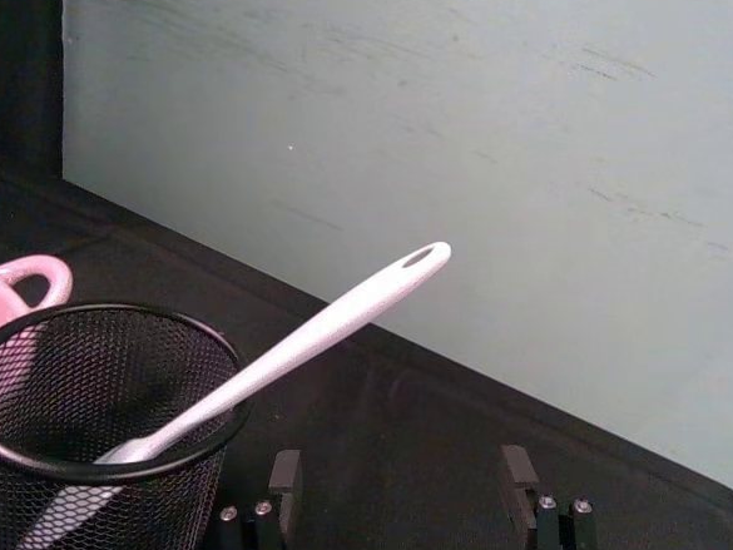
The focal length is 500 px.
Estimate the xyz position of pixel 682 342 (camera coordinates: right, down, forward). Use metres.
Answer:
(0.435, 0.093, 0.672)

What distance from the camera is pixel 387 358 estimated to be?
400 mm

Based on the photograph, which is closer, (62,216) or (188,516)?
(188,516)

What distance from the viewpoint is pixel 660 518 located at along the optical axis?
13.54 inches

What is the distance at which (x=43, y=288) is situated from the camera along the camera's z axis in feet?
1.161

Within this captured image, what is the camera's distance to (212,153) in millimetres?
787

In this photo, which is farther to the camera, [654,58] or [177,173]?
[177,173]

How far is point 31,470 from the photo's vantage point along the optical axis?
0.131 meters

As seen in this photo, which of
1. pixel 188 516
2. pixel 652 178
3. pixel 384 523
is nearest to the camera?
pixel 188 516

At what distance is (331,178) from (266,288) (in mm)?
349

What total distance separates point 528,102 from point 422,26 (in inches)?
6.52

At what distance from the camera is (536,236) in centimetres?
68.1

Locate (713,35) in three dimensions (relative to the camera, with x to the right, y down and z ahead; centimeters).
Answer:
(38.7, -26.7, 55.0)

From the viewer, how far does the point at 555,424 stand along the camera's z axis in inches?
15.51

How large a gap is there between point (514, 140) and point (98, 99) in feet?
2.209

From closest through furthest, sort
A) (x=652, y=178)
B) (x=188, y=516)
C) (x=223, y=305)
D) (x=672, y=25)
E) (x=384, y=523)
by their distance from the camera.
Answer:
(x=188, y=516), (x=384, y=523), (x=223, y=305), (x=672, y=25), (x=652, y=178)

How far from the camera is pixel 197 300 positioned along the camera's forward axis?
0.394 metres

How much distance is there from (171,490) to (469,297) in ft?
2.052

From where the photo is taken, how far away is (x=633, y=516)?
1.105 ft

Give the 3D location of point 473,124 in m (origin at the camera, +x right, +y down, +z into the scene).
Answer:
(0.141, -0.199, 0.656)

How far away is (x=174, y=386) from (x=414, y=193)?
54.3cm

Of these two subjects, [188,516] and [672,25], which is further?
[672,25]

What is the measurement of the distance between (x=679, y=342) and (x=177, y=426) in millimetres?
704
